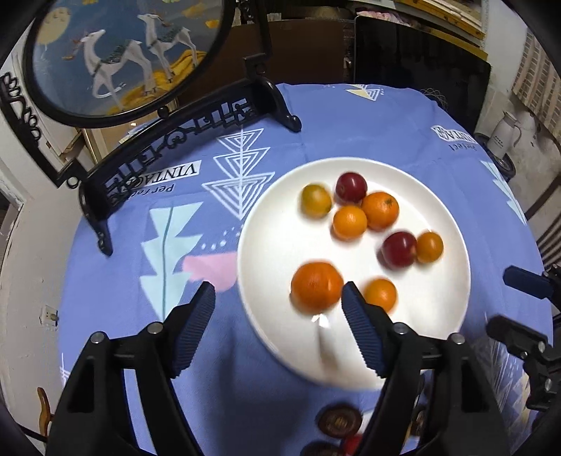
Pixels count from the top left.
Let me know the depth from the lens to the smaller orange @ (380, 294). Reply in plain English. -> In camera coordinates, the smaller orange @ (380, 294) has a depth of 16 cm.
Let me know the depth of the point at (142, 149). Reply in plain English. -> In camera coordinates, the point at (142, 149) has a depth of 27 cm.
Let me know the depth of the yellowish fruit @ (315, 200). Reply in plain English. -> In camera coordinates, the yellowish fruit @ (315, 200) has a depth of 22 cm.
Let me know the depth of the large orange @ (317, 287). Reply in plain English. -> In camera coordinates, the large orange @ (317, 287) has a depth of 16 cm.
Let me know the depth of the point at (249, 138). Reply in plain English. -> In camera coordinates, the point at (249, 138) has a depth of 35 cm.
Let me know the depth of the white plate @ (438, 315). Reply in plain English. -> In camera coordinates, the white plate @ (438, 315) has a depth of 17 cm.
